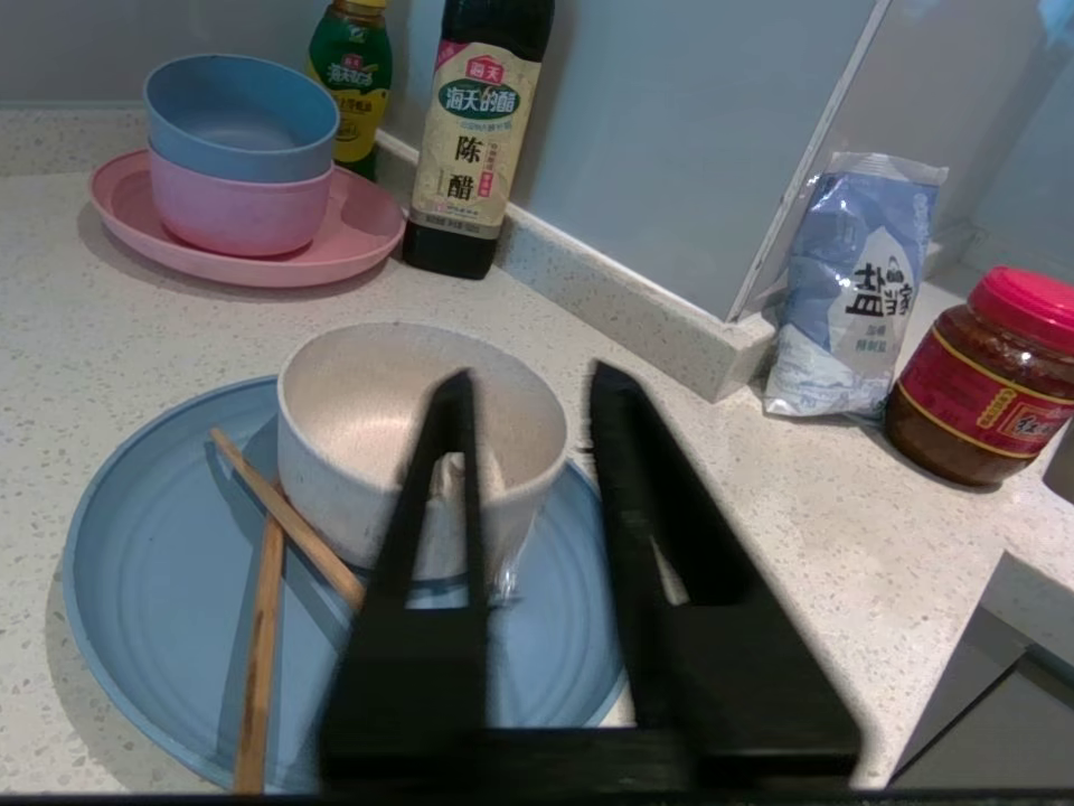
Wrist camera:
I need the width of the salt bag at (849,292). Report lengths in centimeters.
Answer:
roughly 7.9cm
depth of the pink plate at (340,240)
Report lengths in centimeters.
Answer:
roughly 50.9cm
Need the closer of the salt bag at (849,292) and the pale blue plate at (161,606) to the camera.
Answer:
the pale blue plate
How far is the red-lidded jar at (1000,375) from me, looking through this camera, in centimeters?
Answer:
roughly 39.1cm
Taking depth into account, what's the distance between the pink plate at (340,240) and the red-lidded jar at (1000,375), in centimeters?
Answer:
roughly 41.1cm
